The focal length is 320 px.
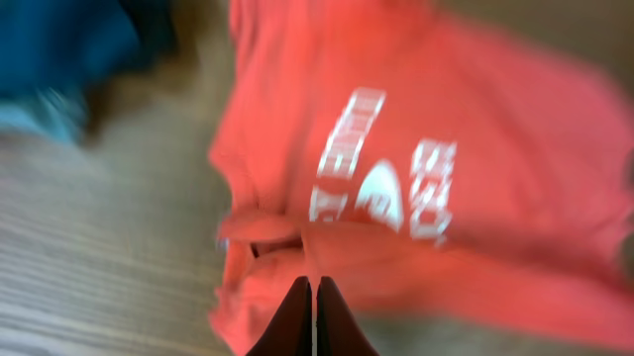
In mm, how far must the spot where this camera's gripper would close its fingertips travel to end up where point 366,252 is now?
255

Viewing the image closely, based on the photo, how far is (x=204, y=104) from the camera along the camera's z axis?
0.306 m

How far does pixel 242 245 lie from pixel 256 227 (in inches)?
0.85

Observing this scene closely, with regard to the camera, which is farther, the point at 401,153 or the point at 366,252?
the point at 401,153

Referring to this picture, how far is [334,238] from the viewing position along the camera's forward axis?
0.332 metres

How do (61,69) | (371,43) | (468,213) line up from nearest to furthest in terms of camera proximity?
(61,69) < (371,43) < (468,213)

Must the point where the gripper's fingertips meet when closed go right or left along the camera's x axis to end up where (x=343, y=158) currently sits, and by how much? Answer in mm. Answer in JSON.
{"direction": "right", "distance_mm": 29}

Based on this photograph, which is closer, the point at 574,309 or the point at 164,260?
the point at 164,260

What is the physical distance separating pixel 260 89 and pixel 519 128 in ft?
1.104

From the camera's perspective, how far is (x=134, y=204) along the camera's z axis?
11.39 inches

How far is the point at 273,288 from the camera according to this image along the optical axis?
304 millimetres

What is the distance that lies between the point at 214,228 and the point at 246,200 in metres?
0.041

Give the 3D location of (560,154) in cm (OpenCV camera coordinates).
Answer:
(33.5, -3.4, 43.8)

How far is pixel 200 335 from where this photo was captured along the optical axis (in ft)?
1.011

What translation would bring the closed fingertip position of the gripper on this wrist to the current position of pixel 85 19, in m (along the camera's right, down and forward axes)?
(-0.150, -0.138, 0.112)

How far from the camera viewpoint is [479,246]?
0.401 metres

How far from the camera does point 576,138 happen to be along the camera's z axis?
0.446m

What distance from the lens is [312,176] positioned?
340 mm

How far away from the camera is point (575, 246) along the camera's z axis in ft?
1.443

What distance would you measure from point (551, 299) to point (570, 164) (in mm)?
185

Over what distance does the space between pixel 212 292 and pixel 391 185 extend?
221 mm

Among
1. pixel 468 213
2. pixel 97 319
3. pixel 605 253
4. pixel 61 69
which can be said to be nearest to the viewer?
pixel 61 69

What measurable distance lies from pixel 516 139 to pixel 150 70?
434mm

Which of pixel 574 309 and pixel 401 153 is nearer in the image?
pixel 401 153

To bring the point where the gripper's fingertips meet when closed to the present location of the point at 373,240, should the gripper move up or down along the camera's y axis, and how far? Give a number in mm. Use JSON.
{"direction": "down", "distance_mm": 34}

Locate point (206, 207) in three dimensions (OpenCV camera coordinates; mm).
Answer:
(-106, 27, 308)

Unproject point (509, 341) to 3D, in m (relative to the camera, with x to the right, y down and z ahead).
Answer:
(0.258, 0.218, 0.426)
